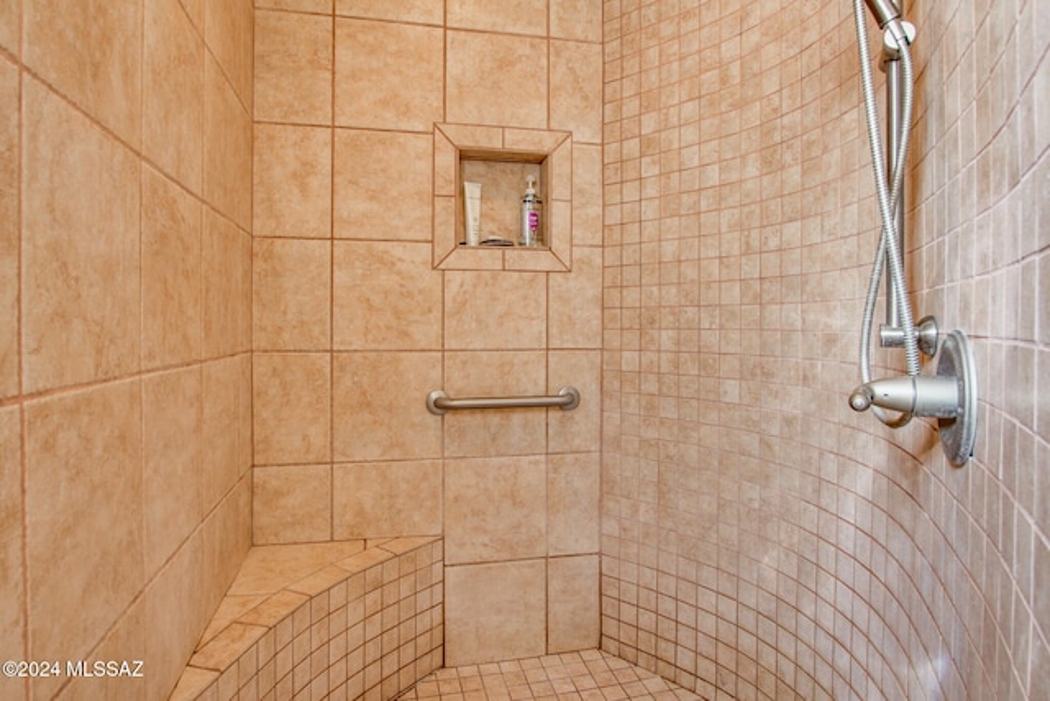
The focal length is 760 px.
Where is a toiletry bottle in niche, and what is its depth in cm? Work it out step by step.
Location: (530, 215)
Opposite edges: (529, 247), (532, 178)
Span in pixels = √((532 - 529)² + (247 - 178)²) = 69 px
True span ≈ 20.0 cm
Depth = focal length · true span / span in pixels = 760 · 20.0 / 69 = 220.3 cm
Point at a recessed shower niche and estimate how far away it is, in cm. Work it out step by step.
Location: (502, 196)
Opposite edges: (471, 125), (530, 270)
Span in pixels = √((530 - 471)² + (270 - 125)²) = 157 px
True span ≈ 44.8 cm
Depth = focal length · true span / span in pixels = 760 · 44.8 / 157 = 216.9 cm
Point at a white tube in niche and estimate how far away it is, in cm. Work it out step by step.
Location: (471, 212)
Opposite edges: (471, 183), (473, 245)
Span in pixels = √((473 - 471)² + (245 - 183)²) = 62 px
True span ≈ 17.8 cm
Depth = focal length · true span / span in pixels = 760 · 17.8 / 62 = 218.2 cm
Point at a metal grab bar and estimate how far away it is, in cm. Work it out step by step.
Location: (501, 403)
Opposite edges: (427, 404), (578, 399)
Span in pixels = √((578 - 427)² + (404 - 399)²) = 151 px
True span ≈ 41.7 cm
Depth = focal length · true span / span in pixels = 760 · 41.7 / 151 = 209.9 cm
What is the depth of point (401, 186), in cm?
209.9
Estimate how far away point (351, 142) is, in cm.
206.4
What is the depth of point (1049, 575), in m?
0.834
